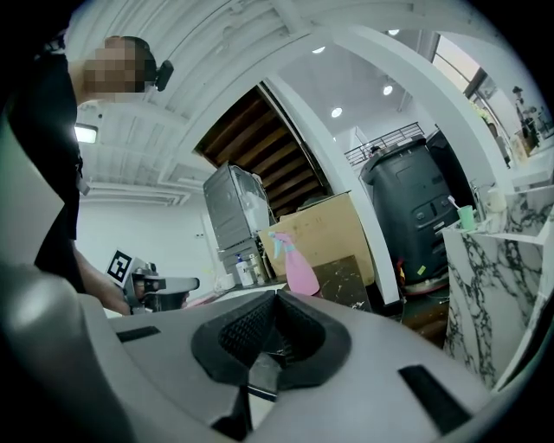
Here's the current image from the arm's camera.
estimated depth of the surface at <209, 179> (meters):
1.3
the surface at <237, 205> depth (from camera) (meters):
1.2
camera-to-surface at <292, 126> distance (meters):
1.7
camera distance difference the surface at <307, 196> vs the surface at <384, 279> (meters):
1.9
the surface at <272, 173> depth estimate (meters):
2.2
